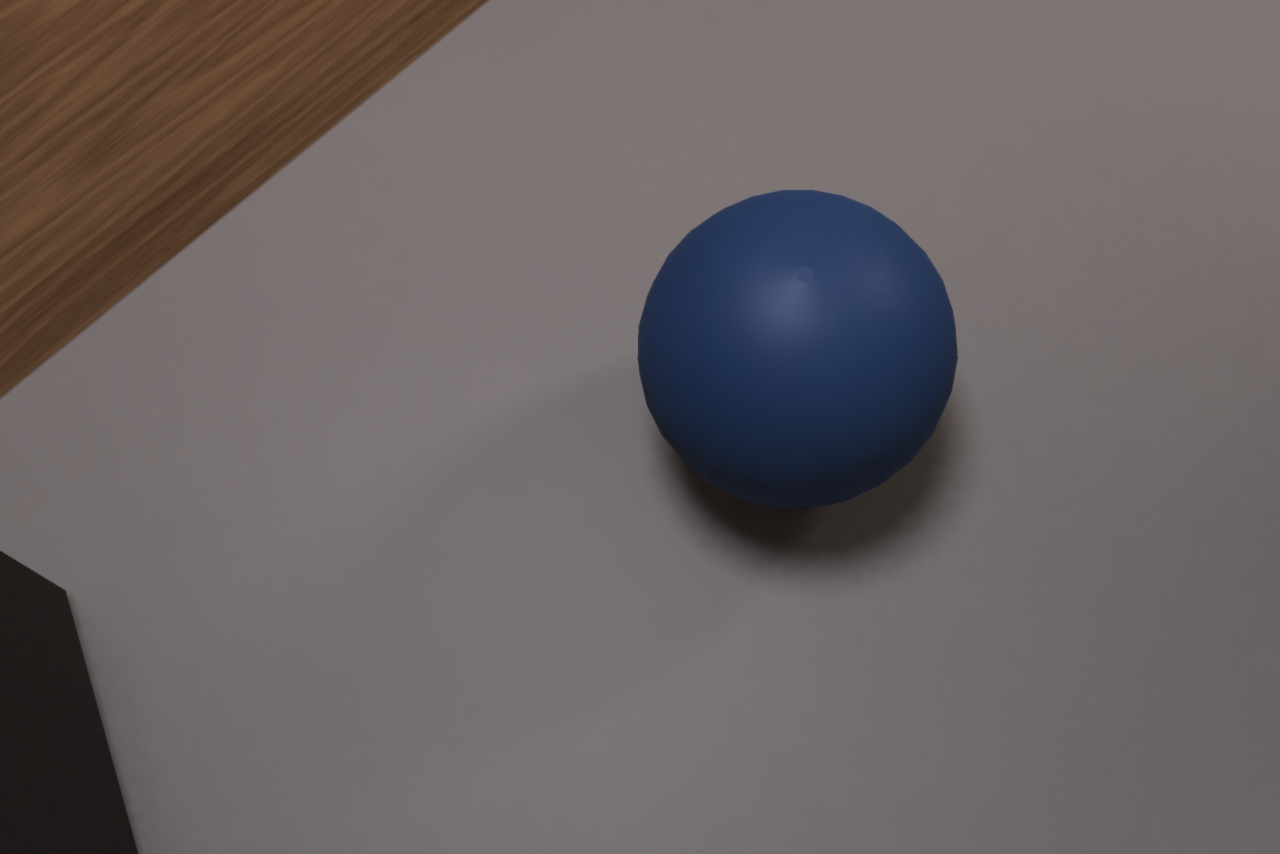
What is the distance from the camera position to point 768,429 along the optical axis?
0.860 feet

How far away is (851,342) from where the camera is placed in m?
0.257

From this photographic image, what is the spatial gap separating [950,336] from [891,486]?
0.050m

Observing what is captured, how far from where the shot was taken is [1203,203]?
336 millimetres

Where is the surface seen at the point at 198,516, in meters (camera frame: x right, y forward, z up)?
(-0.102, 0.318, -0.021)

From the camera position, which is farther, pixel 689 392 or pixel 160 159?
pixel 160 159

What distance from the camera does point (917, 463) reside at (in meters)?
0.314

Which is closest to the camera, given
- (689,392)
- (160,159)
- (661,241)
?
(689,392)

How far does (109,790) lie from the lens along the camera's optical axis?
28.7cm

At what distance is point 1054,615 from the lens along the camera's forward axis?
29.9cm

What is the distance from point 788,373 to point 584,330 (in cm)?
8.6

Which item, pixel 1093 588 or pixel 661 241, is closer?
pixel 1093 588

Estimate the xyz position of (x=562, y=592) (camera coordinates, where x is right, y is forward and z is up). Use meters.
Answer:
(-0.017, 0.307, -0.037)

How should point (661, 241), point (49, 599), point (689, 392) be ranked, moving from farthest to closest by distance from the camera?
point (661, 241) → point (49, 599) → point (689, 392)

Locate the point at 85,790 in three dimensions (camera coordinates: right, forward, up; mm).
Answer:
(-111, 274, -73)

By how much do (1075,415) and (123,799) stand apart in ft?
0.748

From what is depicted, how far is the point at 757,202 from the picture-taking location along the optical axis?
27.6 cm

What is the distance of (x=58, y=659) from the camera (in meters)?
0.289

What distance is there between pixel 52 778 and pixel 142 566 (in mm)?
64

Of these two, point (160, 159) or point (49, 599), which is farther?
point (160, 159)

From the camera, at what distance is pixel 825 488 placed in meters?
0.273

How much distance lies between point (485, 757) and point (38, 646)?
0.095 metres
